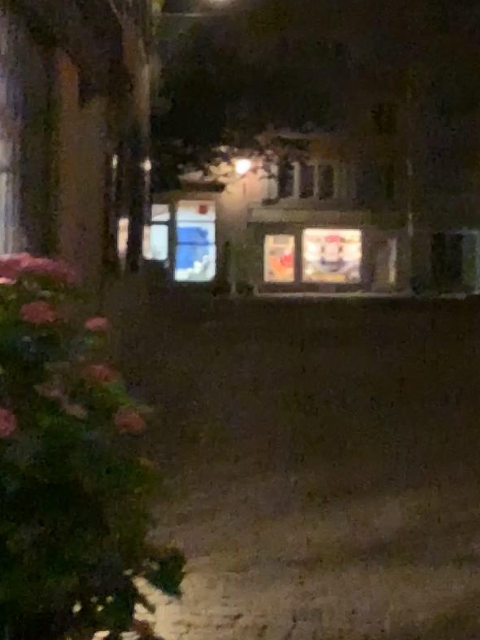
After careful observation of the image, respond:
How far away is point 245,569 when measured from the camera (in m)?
5.09

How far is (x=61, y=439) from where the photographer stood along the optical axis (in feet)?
10.2

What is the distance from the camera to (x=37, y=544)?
3.02 meters

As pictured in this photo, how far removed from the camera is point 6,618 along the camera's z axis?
2.90m
